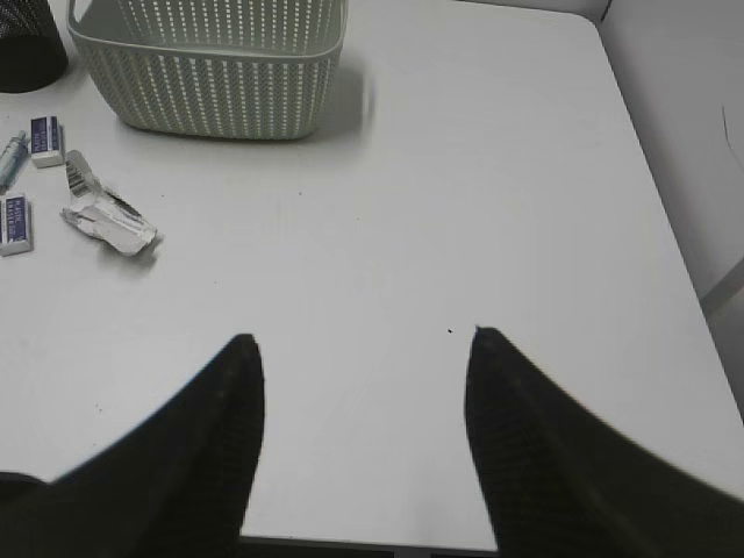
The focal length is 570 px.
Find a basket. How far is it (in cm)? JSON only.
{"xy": [210, 64], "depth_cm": 41.0}
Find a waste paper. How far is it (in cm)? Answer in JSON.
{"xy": [108, 214], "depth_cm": 41.4}
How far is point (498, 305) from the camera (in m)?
0.409
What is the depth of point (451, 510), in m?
0.324
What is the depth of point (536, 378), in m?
0.097
